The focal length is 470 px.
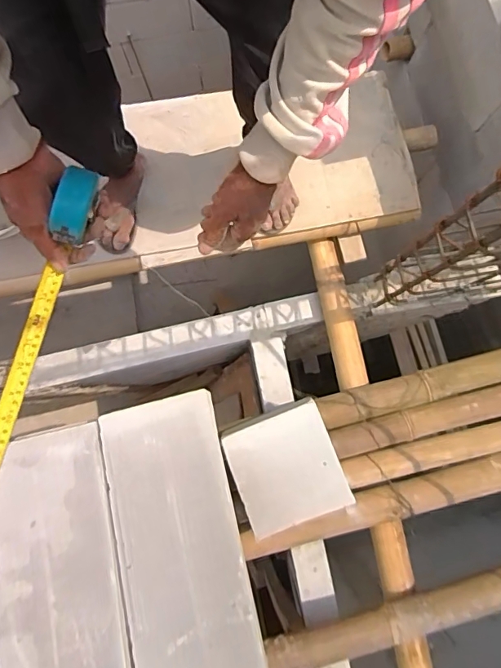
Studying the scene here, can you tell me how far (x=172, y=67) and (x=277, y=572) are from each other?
2023mm

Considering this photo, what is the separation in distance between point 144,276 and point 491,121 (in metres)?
2.285

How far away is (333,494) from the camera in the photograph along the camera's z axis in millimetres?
960

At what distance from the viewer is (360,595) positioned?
90.48 inches

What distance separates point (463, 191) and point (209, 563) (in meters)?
0.999

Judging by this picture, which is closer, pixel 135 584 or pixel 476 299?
pixel 135 584

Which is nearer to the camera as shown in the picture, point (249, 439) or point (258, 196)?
point (258, 196)

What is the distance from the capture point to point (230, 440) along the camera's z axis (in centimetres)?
98.9

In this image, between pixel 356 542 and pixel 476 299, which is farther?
pixel 356 542

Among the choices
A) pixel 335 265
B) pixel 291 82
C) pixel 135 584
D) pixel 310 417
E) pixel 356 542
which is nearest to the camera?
pixel 291 82

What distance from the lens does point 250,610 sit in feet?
2.847

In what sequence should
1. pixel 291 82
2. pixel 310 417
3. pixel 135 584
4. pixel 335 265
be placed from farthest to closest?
pixel 335 265
pixel 310 417
pixel 135 584
pixel 291 82

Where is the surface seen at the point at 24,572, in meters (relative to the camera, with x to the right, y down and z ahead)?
(-0.378, 0.387, 0.873)

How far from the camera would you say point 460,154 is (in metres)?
1.099

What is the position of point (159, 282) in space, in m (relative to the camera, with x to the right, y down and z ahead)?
(-0.568, -0.346, 2.919)

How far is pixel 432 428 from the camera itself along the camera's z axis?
3.440ft

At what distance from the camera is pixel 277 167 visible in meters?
0.449

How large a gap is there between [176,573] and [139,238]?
2.176 ft

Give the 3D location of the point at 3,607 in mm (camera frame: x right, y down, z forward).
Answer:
(-402, 432, 859)

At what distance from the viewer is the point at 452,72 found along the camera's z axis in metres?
1.037

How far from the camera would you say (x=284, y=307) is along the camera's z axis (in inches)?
47.47

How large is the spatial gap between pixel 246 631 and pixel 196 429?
32.3cm

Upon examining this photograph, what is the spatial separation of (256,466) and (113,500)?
0.274 m
